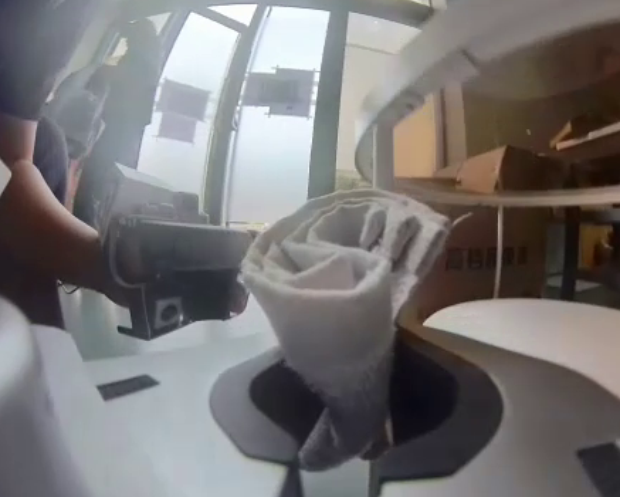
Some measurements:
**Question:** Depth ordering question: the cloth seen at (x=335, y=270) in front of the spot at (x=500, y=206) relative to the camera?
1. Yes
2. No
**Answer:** 1

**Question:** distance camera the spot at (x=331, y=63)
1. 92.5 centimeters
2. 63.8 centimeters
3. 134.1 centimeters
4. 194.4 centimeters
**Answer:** 3

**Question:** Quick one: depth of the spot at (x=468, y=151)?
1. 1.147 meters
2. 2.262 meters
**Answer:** 1

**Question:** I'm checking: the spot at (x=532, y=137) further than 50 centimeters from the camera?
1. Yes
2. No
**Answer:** 1

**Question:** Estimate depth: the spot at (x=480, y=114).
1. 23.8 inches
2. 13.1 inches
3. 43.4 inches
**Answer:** 3

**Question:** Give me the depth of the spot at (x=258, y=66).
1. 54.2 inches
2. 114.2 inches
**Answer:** 1

